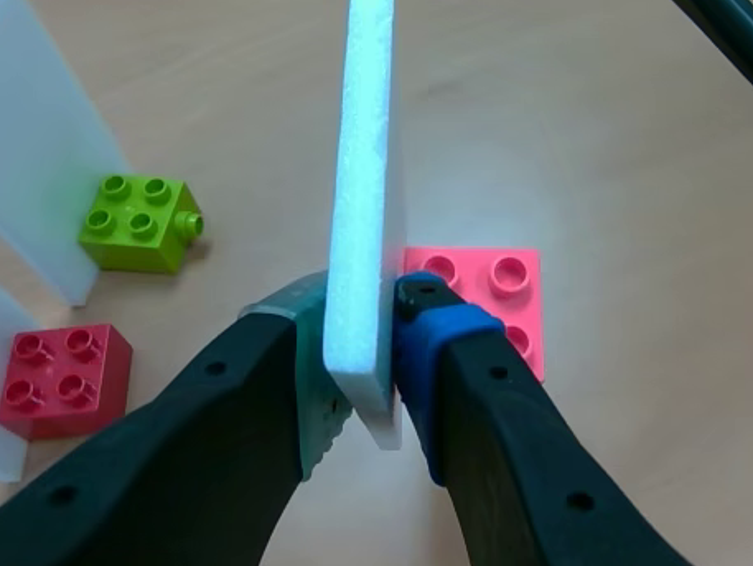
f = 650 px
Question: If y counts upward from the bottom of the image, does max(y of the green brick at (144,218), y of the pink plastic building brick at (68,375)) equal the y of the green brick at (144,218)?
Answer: Yes.

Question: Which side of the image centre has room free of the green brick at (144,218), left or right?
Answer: Right.

